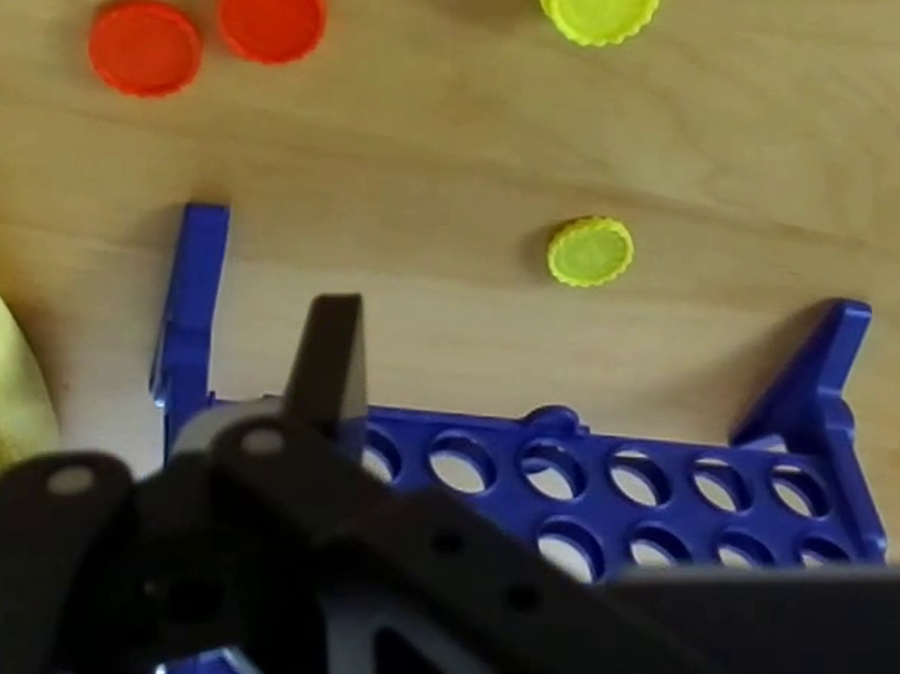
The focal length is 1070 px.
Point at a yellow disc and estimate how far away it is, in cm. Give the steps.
Position in the image: (589, 246)
Edges: (548, 252), (632, 252)
Span in the image = 632 - 548 = 84 px
Actual span ≈ 3.2 cm
Distance = focal length × actual span / span in the image = 1070 × 3.2 / 84 = 40.8 cm
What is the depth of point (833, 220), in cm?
41.0
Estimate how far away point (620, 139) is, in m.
0.370
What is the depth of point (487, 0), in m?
0.325
